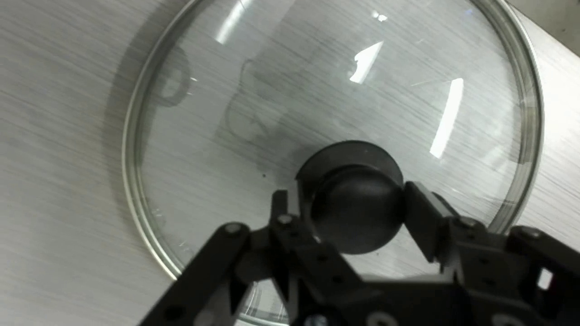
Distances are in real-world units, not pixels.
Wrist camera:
If I drew a straight line from the spot at (340, 126) to the spot at (227, 168), how long would it be? A rough figure will do. Answer in a sentence.
Between the spot at (340, 126) and the spot at (227, 168), the distance is 7 centimeters.

How far off is the spot at (82, 251) from the spot at (543, 73)? A rough figure will do. Answer in a sentence.
The distance of the spot at (543, 73) from the spot at (82, 251) is about 31 centimeters.

So how far is the spot at (253, 218) from the spot at (458, 310)? A rough figure will do. Answer in a sentence.
A straight line from the spot at (253, 218) to the spot at (458, 310) would be 15 centimeters long.

